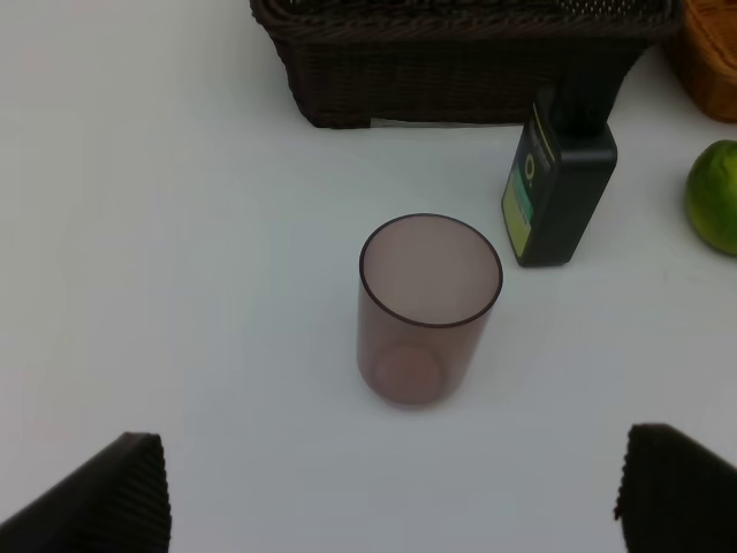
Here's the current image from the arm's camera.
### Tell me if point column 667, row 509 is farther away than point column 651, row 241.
Nope

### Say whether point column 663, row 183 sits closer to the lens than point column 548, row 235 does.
Nope

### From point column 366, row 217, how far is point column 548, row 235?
They're about 130 millimeters apart.

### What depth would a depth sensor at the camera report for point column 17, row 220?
Looks like 475 millimeters.

